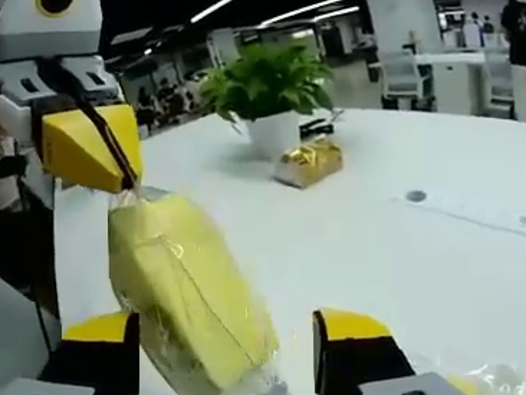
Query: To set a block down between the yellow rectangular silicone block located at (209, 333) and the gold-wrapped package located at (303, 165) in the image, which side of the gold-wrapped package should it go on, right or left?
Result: Left
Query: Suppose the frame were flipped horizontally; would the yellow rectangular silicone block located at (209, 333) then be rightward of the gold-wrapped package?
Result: Yes
